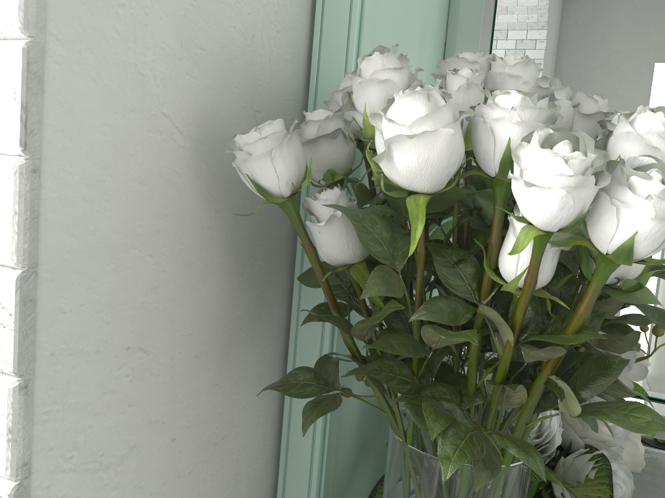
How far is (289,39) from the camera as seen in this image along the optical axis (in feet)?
1.99

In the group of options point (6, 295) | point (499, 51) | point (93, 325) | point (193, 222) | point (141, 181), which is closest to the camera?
point (6, 295)

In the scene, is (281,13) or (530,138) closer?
(530,138)

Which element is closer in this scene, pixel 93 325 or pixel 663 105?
pixel 93 325

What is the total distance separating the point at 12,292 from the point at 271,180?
0.60ft

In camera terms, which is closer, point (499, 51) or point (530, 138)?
point (530, 138)

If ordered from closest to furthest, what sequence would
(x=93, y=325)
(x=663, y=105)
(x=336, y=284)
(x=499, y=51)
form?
(x=93, y=325) < (x=336, y=284) < (x=663, y=105) < (x=499, y=51)

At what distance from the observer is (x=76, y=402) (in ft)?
1.29

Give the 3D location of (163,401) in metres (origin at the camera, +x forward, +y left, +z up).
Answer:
(0.48, 0.14, -0.15)

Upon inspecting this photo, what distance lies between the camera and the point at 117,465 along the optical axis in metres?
0.44

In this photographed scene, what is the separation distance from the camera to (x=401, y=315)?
49cm

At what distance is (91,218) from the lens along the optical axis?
1.27 feet

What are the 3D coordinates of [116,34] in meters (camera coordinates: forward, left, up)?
(0.39, 0.15, 0.13)

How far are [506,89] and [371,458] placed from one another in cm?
64

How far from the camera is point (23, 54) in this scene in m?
0.33

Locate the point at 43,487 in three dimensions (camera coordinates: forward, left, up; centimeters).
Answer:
(38, 19, -17)

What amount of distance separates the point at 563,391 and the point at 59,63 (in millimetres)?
399

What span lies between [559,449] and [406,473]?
337 millimetres

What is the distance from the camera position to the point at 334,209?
44 cm

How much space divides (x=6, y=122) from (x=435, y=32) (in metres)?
0.74

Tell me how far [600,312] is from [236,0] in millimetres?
395

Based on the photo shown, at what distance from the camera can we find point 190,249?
1.61ft

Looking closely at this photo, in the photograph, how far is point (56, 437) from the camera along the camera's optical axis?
380 mm
